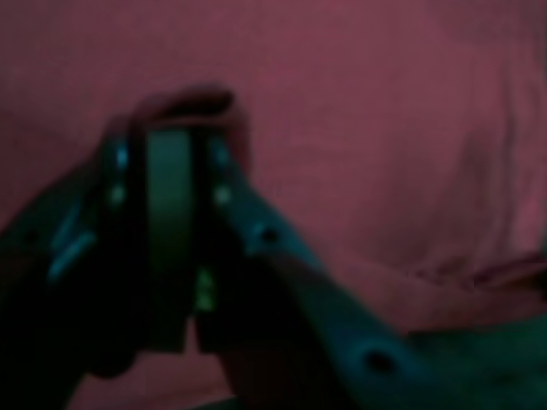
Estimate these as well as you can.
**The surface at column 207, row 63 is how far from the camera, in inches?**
Approx. 12.1 in

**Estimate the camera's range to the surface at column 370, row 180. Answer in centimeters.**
Approx. 41.2 cm

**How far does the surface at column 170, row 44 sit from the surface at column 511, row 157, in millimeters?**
Approx. 373 mm

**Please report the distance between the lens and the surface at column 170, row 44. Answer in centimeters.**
Approx. 29.1 cm

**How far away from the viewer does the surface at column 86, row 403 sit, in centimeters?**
Approx. 25.5 cm

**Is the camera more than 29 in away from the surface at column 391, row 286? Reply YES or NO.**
NO

